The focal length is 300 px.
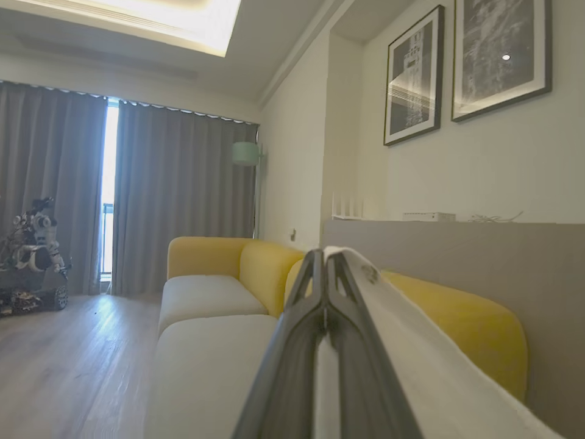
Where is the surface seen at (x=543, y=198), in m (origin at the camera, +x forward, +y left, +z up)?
(0.938, -0.868, 0.076)

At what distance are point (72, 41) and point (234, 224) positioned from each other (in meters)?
2.320

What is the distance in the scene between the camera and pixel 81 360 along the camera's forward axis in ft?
5.809

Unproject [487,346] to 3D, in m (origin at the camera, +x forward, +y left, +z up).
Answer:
(0.632, -0.451, -0.296)

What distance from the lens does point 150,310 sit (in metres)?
2.788

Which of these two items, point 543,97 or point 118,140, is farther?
point 118,140

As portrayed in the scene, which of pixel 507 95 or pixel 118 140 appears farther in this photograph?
pixel 118 140

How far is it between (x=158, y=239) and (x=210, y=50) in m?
2.010

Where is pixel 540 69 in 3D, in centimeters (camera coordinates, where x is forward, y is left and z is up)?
(96.4, -87.3, 53.6)

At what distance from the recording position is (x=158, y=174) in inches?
136.12

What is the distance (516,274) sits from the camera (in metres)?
0.767

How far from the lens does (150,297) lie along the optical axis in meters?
3.223

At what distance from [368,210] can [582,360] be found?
141.4 centimetres

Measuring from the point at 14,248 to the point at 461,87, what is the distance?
140.57 inches

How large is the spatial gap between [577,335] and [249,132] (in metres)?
3.684

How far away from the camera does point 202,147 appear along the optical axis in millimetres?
3627

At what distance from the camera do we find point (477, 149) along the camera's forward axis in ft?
3.968

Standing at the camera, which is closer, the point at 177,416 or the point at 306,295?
the point at 306,295

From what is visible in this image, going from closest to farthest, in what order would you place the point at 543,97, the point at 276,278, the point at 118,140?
the point at 543,97 < the point at 276,278 < the point at 118,140

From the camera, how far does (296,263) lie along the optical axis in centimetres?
169.4

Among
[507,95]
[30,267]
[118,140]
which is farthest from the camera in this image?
[118,140]

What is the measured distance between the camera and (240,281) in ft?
8.760

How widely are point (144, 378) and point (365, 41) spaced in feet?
8.251
